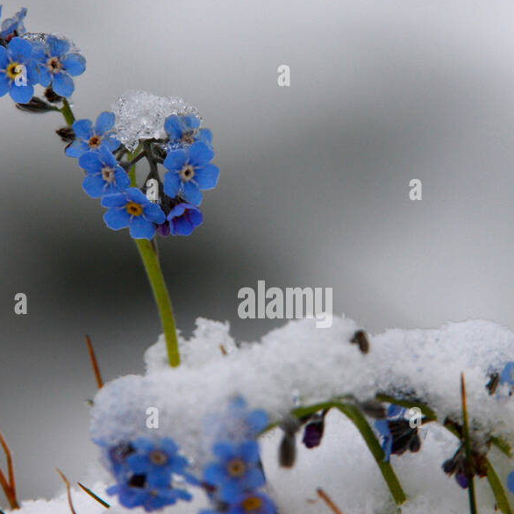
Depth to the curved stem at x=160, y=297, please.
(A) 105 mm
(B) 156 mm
B
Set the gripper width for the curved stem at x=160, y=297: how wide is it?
2 mm
